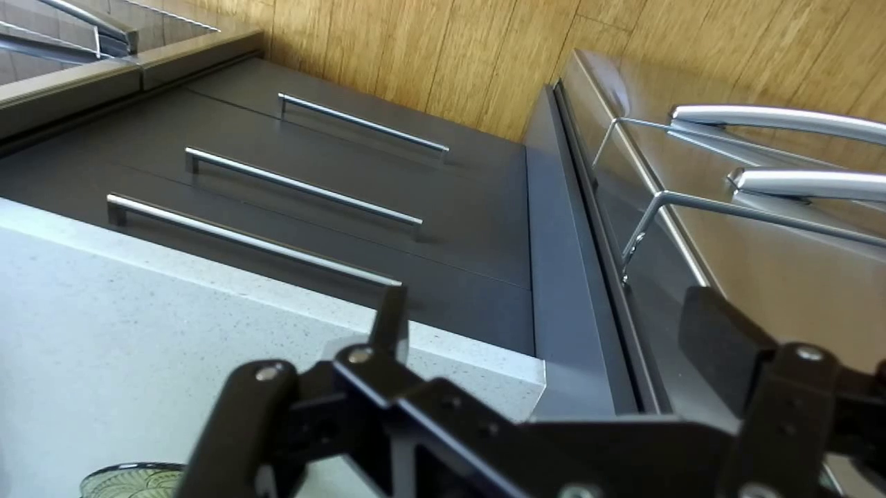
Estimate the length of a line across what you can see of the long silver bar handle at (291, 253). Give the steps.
True size ~ 32.2 cm
Edges: (107, 207), (391, 278)
Size in the image = sqrt((391 - 107)**2 + (278 - 207)**2) = 293 px
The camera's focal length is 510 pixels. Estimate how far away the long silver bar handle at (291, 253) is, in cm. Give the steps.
Distance from the camera = focal length * true size / size in the image = 510 * 32.2 / 293 = 56.0 cm
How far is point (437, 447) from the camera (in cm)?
8.5
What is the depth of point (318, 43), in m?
1.246
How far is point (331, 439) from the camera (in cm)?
11.5
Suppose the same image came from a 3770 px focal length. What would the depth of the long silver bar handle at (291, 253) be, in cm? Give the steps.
Distance from the camera = focal length * true size / size in the image = 3770 * 32.2 / 293 = 414.3 cm
